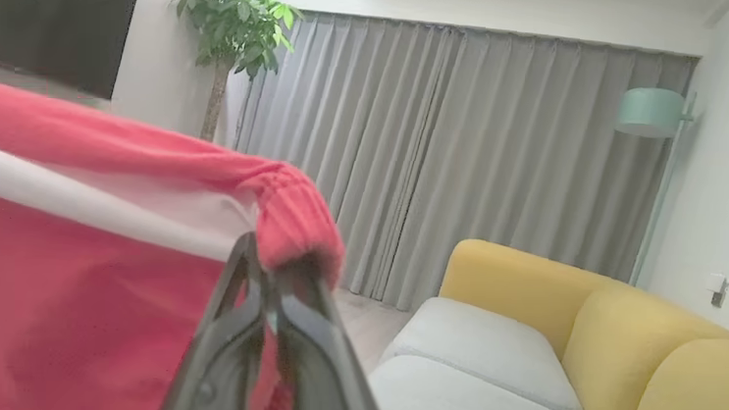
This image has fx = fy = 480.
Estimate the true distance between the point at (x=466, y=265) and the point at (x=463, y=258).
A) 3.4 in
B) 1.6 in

B

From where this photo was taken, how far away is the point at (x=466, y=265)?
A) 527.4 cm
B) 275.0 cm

B

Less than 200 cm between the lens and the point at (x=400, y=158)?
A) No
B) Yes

A

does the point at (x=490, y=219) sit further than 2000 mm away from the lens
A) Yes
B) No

A

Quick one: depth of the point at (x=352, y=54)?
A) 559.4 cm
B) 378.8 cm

B

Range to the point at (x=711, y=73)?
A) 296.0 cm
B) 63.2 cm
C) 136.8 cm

A

